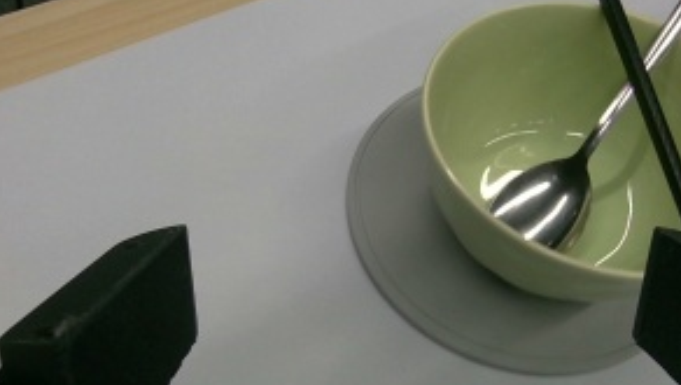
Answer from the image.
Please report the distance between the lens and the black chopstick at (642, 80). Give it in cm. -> 17.1 centimetres
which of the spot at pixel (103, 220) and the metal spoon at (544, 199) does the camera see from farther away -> The spot at pixel (103, 220)
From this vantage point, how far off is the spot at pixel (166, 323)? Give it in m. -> 0.082 metres
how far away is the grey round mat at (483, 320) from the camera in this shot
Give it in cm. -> 19.7 centimetres
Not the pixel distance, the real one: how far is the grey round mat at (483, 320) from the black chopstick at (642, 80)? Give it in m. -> 0.106 metres
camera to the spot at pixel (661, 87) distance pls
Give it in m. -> 0.201 metres
